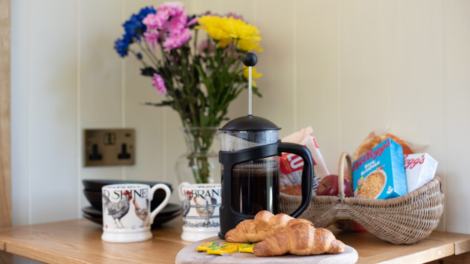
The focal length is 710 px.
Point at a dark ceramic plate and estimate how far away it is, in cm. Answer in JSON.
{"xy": [154, 226], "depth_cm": 146.0}
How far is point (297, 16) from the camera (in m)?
1.595
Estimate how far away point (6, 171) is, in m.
1.481
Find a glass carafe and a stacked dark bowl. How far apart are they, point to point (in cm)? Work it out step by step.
Glass carafe: at (252, 172), depth ≈ 117.9 cm
Stacked dark bowl: at (97, 201), depth ≈ 142.0 cm
Gap across the image ≈ 31.0 cm
Depth gap = 142.0 − 117.9 = 24.1 cm
Straight-line distance = √(gap across the image² + depth gap²) = √(31.0² + 24.1²) = 39.3 cm
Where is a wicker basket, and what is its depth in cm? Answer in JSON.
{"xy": [376, 213], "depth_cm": 119.4}
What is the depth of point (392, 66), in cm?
140.7
